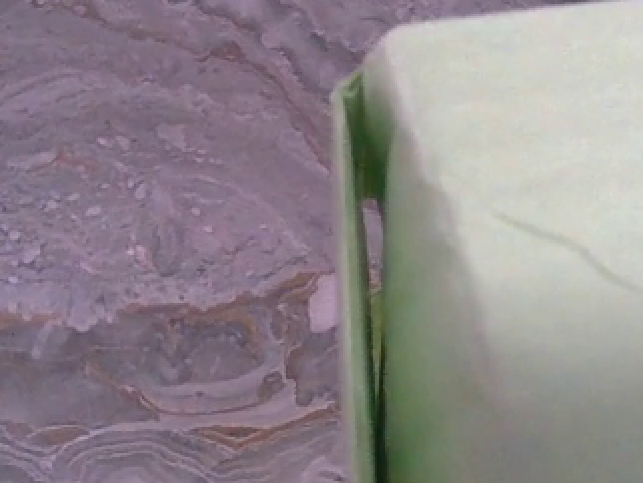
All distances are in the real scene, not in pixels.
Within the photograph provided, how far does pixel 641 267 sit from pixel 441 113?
24mm

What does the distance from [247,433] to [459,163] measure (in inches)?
7.57

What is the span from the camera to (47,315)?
0.807 feet

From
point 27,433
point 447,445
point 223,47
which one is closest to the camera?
point 447,445

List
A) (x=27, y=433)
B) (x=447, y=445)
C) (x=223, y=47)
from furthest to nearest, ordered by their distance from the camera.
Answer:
(x=223, y=47) → (x=27, y=433) → (x=447, y=445)

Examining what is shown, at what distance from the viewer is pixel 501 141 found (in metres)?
0.071

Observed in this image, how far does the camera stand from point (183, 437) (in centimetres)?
24.5

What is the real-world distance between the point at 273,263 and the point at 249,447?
0.058m

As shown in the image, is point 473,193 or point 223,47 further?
point 223,47

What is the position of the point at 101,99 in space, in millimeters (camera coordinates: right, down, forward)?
(-71, -46, 258)

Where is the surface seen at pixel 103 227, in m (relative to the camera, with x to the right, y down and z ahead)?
(-0.068, -0.004, 0.252)

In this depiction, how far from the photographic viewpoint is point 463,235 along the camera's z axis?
67 mm

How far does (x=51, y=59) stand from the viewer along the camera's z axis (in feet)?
0.845

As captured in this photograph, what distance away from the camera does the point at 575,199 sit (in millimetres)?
66

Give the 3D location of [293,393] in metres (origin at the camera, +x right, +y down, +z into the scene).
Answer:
(-0.009, 0.048, 0.251)

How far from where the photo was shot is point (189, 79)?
0.262m

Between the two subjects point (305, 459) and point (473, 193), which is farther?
point (305, 459)

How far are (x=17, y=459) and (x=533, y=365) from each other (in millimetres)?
216

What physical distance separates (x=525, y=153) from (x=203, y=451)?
0.197 metres

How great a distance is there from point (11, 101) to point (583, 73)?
0.720 ft

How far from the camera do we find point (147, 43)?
262 mm

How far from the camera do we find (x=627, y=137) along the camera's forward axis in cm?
6.9
